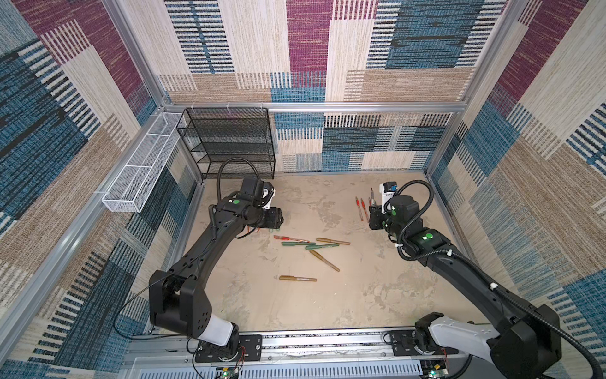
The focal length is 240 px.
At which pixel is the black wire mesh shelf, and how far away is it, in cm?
(224, 142), 111.7 cm
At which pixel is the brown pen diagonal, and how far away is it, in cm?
(322, 258), 92.8 cm
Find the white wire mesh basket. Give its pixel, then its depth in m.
(126, 192), 0.710 m
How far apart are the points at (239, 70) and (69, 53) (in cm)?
44.6
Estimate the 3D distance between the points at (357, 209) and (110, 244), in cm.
89.2
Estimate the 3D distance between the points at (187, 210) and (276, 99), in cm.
66.5
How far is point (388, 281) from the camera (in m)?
0.878
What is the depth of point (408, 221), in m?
0.588
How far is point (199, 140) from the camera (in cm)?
107.2
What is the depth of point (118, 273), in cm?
72.7
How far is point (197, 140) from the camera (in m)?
1.088
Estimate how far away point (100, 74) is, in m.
0.672
